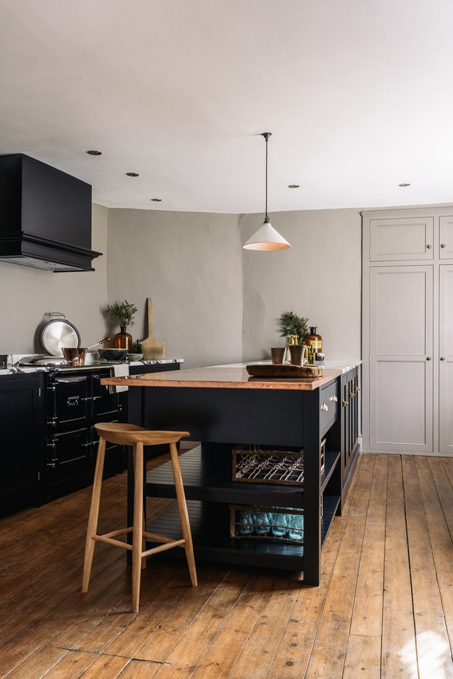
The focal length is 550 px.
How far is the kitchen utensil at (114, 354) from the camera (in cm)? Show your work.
Edges: (99, 354), (127, 354)
Actual size ≈ 26.7 cm
Size in pixels = 127 - 99 = 28 px
Depth = focal length × actual size / size in pixels = 550 × 26.7 / 28 = 524.5 cm
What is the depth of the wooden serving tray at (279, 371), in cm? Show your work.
Edges: (246, 370), (322, 372)
Actual size ≈ 36.0 cm
Size in pixels = √((322 - 246)² + (372 - 370)²) = 76 px
Depth = focal length × actual size / size in pixels = 550 × 36.0 / 76 = 260.5 cm
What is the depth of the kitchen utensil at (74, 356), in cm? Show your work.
Edges: (61, 348), (87, 348)
Actual size ≈ 20.3 cm
Size in pixels = 87 - 61 = 26 px
Depth = focal length × actual size / size in pixels = 550 × 20.3 / 26 = 429.4 cm
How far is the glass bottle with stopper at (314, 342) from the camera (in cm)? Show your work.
Edges: (311, 326), (315, 360)
Actual size ≈ 33.8 cm
Size in pixels = √((315 - 311)² + (360 - 326)²) = 34 px
Depth = focal length × actual size / size in pixels = 550 × 33.8 / 34 = 546.8 cm
